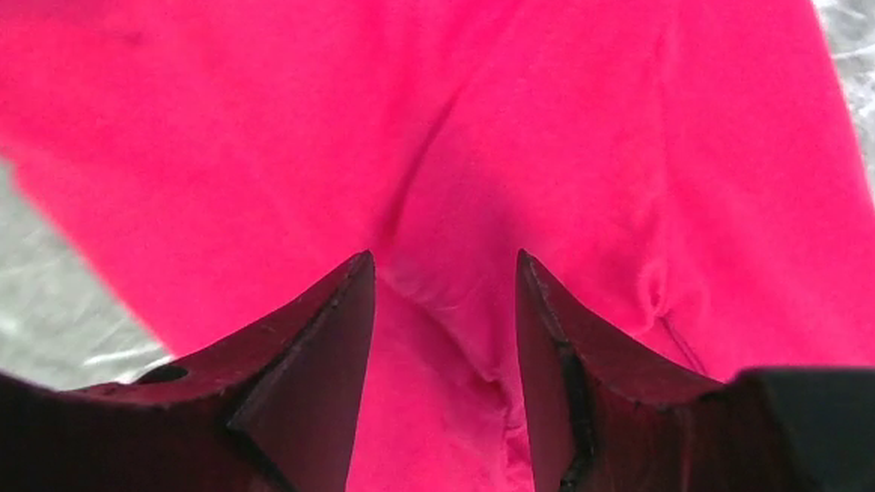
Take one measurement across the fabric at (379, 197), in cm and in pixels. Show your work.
Physical span ≈ 27.7 cm
Edge pixels: (30, 197), (869, 197)
Span in pixels = 869 - 30 = 839 px
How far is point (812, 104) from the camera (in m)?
0.20
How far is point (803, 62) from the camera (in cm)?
19.5
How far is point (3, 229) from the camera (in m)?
0.17
